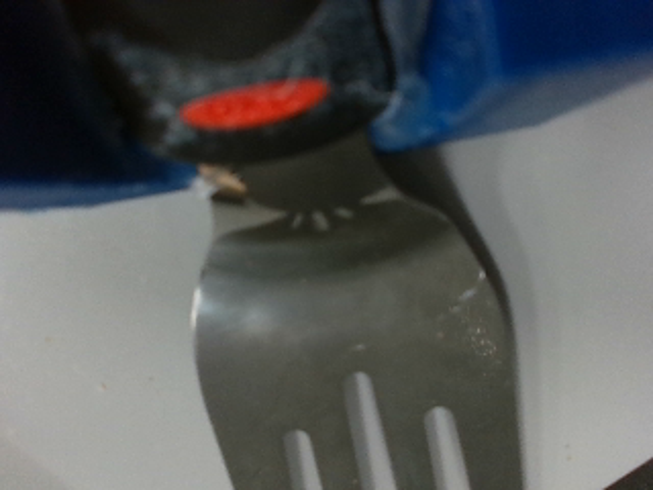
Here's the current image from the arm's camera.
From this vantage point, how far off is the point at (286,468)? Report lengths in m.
About 0.092 metres
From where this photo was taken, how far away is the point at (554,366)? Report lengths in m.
About 0.090 metres
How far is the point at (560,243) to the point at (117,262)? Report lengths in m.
About 0.059 metres
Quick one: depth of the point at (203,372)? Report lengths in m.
About 0.085 metres
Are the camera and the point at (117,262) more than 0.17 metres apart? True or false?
False
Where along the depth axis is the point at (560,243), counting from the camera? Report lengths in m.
About 0.083 metres
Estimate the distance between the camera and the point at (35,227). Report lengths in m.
About 0.082 metres
